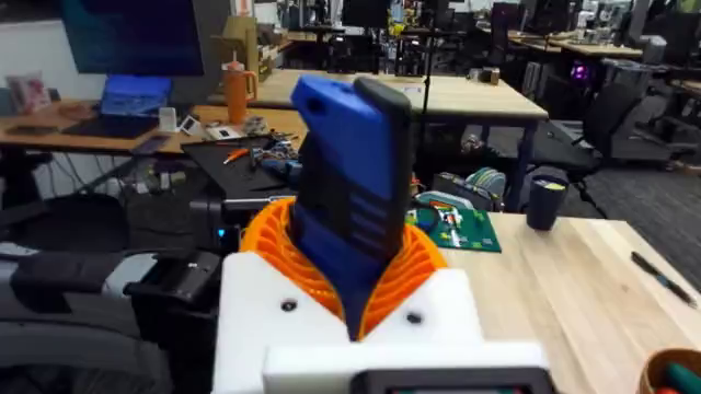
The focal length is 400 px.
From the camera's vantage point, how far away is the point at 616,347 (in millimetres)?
576

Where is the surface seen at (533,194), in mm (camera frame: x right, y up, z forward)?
(371, -6, 832)

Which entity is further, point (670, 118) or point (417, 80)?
point (670, 118)

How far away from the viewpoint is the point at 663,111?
3502 mm

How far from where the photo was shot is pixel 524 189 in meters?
2.151

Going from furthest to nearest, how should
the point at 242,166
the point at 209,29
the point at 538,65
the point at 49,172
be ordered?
the point at 538,65 → the point at 49,172 → the point at 209,29 → the point at 242,166

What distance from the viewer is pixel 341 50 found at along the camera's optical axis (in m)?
2.842

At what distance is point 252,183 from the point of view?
1014 millimetres

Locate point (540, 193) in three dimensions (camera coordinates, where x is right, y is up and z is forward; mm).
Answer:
(377, -4, 816)

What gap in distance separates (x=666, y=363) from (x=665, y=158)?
11.548ft

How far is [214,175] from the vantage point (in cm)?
104.4

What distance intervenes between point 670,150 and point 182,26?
3.765 meters

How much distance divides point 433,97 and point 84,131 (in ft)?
5.272

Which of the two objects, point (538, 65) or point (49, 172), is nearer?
point (49, 172)

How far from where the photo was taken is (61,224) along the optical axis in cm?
164.2

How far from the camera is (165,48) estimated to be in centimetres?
183.3

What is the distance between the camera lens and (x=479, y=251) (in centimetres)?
77.7

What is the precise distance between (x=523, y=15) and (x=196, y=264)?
5.586 metres

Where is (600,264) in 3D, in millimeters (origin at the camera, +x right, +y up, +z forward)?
(465, -139, 759)

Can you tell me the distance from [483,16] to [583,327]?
17.830 feet

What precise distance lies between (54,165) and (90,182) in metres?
0.381

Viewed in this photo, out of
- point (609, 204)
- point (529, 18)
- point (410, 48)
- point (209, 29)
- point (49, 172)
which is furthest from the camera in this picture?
point (529, 18)

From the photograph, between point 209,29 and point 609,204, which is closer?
point 209,29
